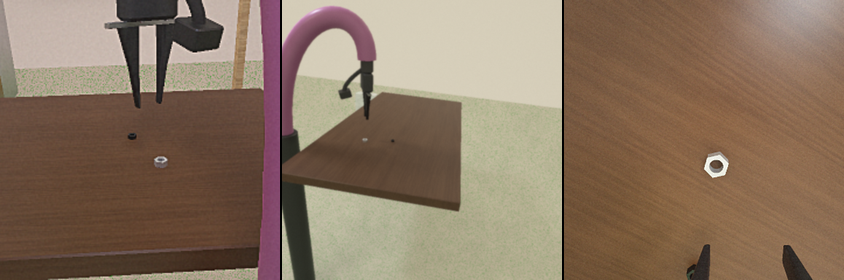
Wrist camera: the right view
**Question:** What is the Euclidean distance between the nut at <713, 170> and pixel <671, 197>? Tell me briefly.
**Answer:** Straight-line distance, the nut at <713, 170> to pixel <671, 197>: 4.3 centimeters.

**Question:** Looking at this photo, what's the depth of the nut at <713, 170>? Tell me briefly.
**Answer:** In this image, the depth of the nut at <713, 170> is roughly 17.3 centimeters.

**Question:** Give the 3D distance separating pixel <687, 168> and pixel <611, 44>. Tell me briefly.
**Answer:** The distance from pixel <687, 168> to pixel <611, 44> is 10.1 centimeters.

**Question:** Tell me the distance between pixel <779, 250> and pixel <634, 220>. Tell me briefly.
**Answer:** Pixel <779, 250> and pixel <634, 220> sit about 12.5 centimeters from each other.

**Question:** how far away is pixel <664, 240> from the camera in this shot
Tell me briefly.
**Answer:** The distance from the camera to pixel <664, 240> is 19.7 centimeters.

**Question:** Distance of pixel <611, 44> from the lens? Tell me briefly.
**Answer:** Pixel <611, 44> lies at roughly 16.0 centimeters from the camera.

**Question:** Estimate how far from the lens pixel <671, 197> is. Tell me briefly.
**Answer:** In this image, the depth of pixel <671, 197> is roughly 18.6 centimeters.

